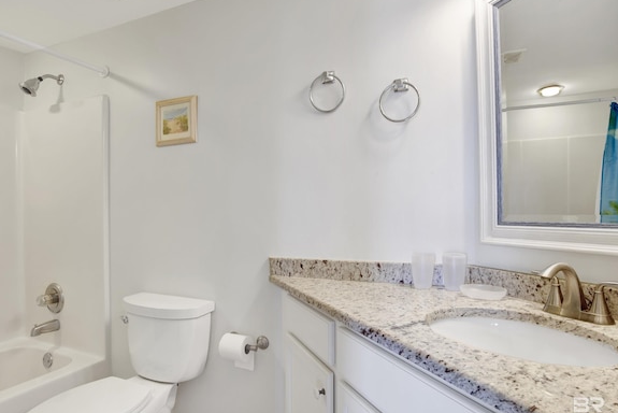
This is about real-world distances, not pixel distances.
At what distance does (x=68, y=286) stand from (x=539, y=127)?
249cm

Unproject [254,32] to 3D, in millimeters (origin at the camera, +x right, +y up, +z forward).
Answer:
(-261, 816, 1469)

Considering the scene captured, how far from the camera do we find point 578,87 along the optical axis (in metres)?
0.96

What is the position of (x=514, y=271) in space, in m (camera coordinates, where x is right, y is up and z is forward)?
(0.70, -0.22, 1.06)

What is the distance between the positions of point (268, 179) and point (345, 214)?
1.30 feet

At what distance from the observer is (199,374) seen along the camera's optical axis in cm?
151

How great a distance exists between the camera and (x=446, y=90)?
1209 millimetres

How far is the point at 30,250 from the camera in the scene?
1986mm

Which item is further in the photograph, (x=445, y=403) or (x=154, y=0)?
(x=154, y=0)

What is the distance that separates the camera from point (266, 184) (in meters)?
1.43

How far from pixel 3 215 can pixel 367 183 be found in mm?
2327

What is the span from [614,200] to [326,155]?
92cm

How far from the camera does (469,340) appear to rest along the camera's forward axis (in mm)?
885

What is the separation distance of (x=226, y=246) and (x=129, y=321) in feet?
1.97

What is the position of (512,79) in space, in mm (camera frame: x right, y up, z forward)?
(705, 442, 1106)

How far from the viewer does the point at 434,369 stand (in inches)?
22.7

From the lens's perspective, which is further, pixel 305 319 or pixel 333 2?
pixel 333 2

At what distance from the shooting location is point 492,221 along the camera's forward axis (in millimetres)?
1125

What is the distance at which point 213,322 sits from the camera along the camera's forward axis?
1.51m

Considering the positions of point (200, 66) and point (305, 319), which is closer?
point (305, 319)

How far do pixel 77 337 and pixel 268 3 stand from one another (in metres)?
2.13

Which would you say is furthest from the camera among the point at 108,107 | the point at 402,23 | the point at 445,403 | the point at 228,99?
the point at 108,107

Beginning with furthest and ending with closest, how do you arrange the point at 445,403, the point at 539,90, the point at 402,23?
1. the point at 402,23
2. the point at 539,90
3. the point at 445,403
